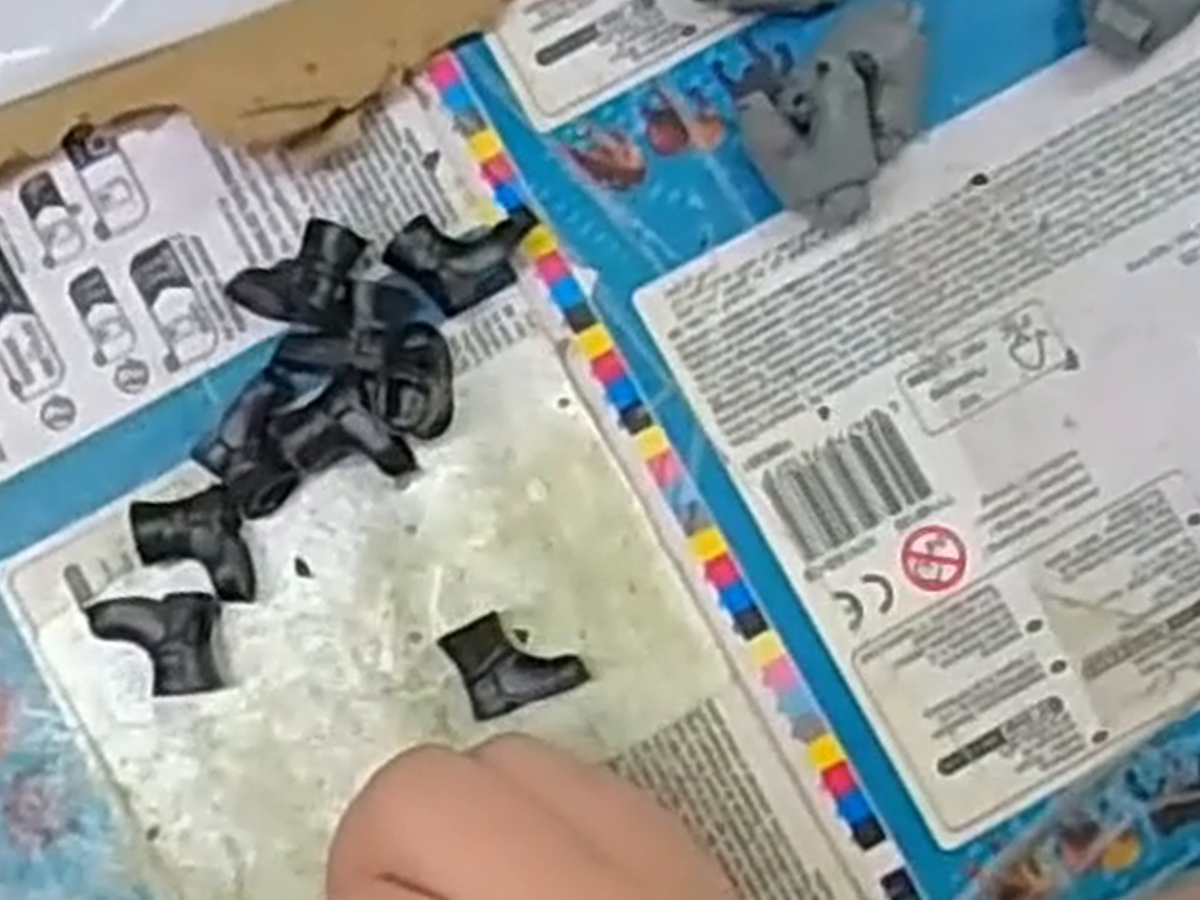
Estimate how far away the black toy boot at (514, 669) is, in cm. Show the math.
Endpoints: (473, 715), (583, 660)
Actual size ≈ 2.1 cm
Size in the image = √((583 − 473)² + (715 − 660)²) = 123 px
Focal length ≈ 1510 px
Depth = focal length × actual size ÷ size in the image = 1510 × 2.1 ÷ 123 = 25.8 cm
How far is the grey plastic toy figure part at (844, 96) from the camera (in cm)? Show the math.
Endpoints: (751, 162), (921, 10)
Actual size ≈ 3.9 cm
Size in the image = √((921 − 751)² + (162 − 10)²) = 228 px
Depth = focal length × actual size ÷ size in the image = 1510 × 3.9 ÷ 228 = 25.8 cm
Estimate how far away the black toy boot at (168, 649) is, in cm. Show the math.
Endpoints: (84, 613), (220, 613)
Actual size ≈ 2.3 cm
Size in the image = 220 − 84 = 136 px
Depth = focal length × actual size ÷ size in the image = 1510 × 2.3 ÷ 136 = 25.5 cm
